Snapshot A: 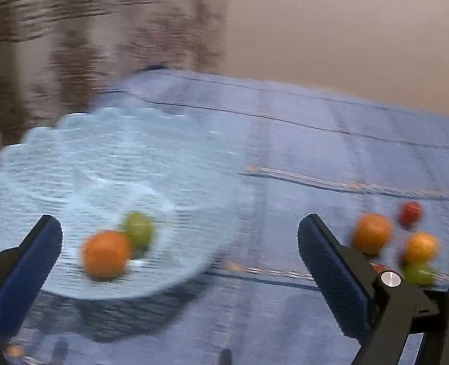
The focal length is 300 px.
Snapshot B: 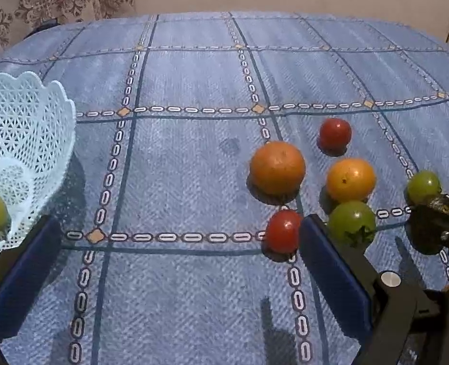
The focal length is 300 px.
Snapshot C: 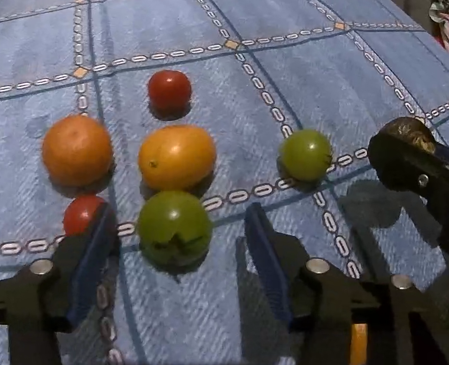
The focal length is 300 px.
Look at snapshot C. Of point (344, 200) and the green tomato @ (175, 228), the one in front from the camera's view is the green tomato @ (175, 228).
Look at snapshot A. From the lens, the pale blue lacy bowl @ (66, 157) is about 273 millimetres away.
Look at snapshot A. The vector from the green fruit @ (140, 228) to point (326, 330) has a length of 165 millimetres.
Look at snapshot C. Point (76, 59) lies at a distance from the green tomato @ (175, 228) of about 173 millimetres.
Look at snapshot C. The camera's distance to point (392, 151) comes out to 126 millimetres.
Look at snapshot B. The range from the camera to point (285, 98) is 285 millimetres.
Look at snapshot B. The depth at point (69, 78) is 291 millimetres.
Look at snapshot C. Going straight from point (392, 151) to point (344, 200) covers 51 millimetres.
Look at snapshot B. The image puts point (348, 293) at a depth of 81 millimetres.
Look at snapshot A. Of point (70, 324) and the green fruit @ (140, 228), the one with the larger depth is the green fruit @ (140, 228).
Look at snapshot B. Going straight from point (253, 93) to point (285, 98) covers 34 millimetres.
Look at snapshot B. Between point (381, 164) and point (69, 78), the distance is 339 millimetres.
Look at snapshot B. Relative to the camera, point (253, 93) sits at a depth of 291 millimetres.
